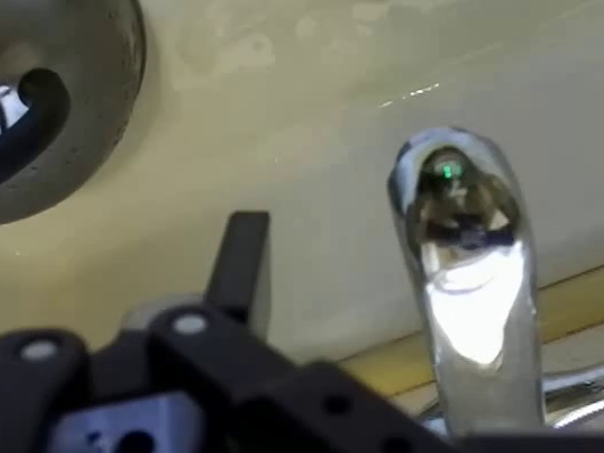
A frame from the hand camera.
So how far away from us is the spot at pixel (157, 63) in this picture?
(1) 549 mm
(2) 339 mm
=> 1
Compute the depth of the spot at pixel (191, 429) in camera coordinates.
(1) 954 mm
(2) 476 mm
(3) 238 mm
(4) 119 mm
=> 4
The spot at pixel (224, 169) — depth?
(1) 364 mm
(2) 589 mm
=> 2
